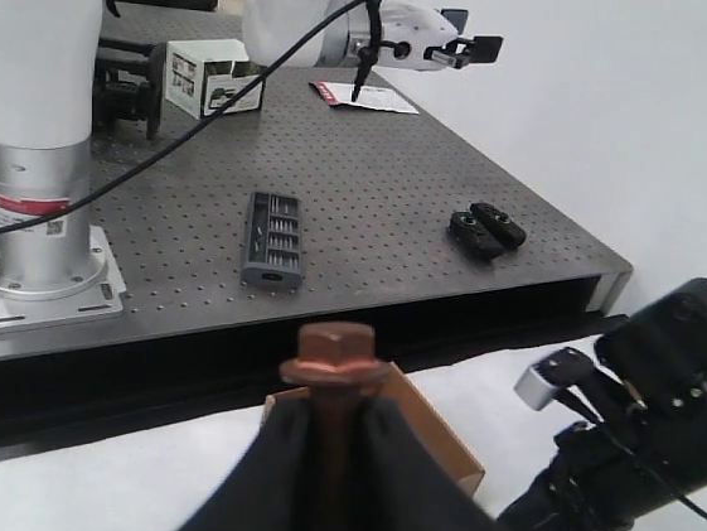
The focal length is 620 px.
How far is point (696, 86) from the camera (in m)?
0.803
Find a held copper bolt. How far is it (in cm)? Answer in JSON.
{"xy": [328, 357], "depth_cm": 10.8}
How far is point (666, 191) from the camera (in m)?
0.857
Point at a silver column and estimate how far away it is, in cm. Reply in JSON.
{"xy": [32, 151], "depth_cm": 50.9}
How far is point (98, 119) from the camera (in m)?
0.868
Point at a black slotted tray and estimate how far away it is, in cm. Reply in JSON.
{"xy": [274, 239], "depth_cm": 72.5}
